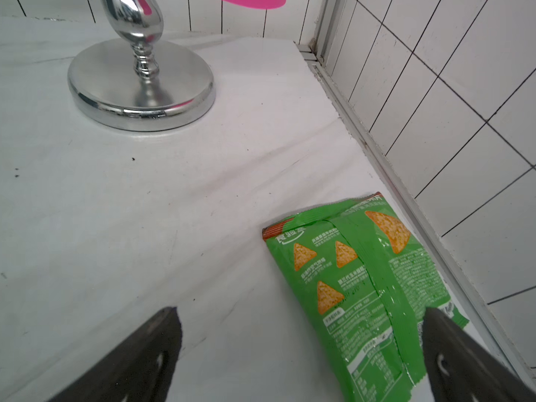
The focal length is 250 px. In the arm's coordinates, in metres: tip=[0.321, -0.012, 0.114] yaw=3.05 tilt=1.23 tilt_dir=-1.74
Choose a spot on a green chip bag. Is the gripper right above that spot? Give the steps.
Green chip bag: pixel (362, 284)
Going straight down, the gripper lands at: (270, 368)
Gap right in the image ≈ 0.060 m
Gap up in the image ≈ 0.046 m
Image right, in the arm's axes = (cos(yaw), sin(yaw)) = (cos(3.05), sin(3.05)) = (-0.996, 0.091)
Image up, in the arm's axes = (-sin(yaw), cos(yaw)) = (-0.091, -0.996)
Move = gap right * image right + gap up * image up = 0.060 * (-0.996, 0.091) + 0.046 * (-0.091, -0.996) = (-0.064, -0.040) m
Goal = tip + move = (0.321, -0.012) + (-0.064, -0.040) = (0.257, -0.052) m
Distance to move = sqrt((-0.064)^2 + (-0.040)^2) = 0.075 m
Lined up (within 0.02 m)? 0.075 >= 0.02, so no
